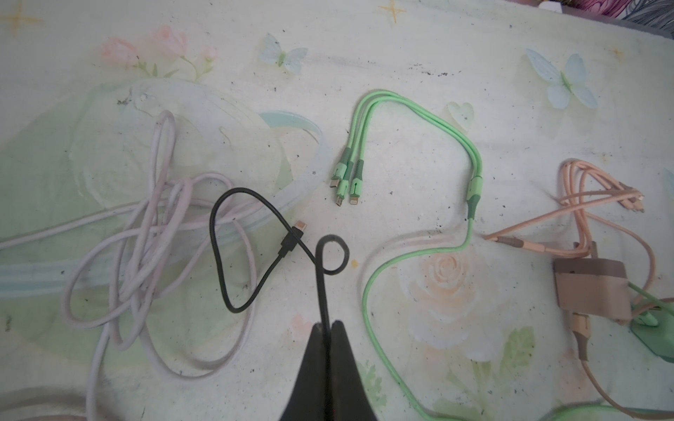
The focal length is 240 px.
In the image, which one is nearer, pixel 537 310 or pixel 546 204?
pixel 537 310

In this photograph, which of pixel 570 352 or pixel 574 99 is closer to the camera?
pixel 570 352

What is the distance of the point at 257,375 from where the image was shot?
0.16m

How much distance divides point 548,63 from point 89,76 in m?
0.50

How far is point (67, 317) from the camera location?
0.429 feet

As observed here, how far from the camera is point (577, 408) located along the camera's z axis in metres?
0.21

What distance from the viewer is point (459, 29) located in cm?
28.8

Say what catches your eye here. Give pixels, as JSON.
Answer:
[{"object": "green cable", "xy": [474, 164]}]

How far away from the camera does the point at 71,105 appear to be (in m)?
0.17

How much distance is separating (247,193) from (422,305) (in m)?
0.17

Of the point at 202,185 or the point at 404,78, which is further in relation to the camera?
the point at 404,78

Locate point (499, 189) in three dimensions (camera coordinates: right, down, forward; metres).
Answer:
(0.178, -0.013, 0.247)

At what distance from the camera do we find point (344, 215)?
0.660ft

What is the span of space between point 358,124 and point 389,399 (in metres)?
0.21

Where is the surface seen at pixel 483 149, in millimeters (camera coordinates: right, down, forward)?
(167, -53, 254)

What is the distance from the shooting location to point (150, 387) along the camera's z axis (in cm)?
14.7

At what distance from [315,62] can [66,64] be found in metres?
0.19

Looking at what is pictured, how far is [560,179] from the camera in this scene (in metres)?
0.27
